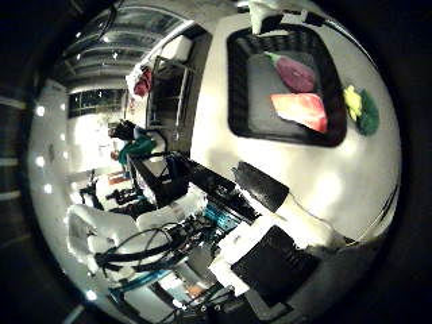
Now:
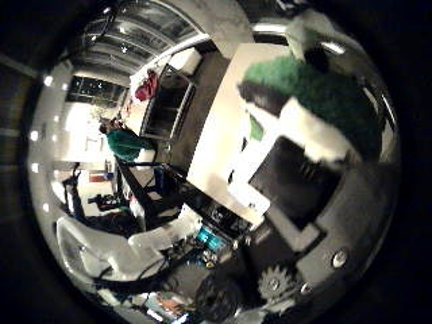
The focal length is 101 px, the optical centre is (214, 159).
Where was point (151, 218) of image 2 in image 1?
[163, 200]
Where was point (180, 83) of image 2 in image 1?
[176, 71]
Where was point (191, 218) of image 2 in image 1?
[196, 194]
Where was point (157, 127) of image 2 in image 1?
[162, 118]
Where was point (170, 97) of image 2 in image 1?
[171, 87]
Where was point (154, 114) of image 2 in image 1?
[157, 106]
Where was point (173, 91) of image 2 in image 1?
[172, 80]
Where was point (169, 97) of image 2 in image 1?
[170, 88]
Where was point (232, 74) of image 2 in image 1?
[216, 49]
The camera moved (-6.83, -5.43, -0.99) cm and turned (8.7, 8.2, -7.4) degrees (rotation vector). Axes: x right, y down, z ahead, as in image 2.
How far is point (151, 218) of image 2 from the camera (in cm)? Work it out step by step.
Same point in image 1: (163, 200)
Lens distortion: too large to triangulate
Estimated depth ~ 52.1 cm
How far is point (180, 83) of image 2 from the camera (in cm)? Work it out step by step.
Same point in image 1: (176, 71)
Lens distortion: too large to triangulate
Estimated depth ~ 160.8 cm
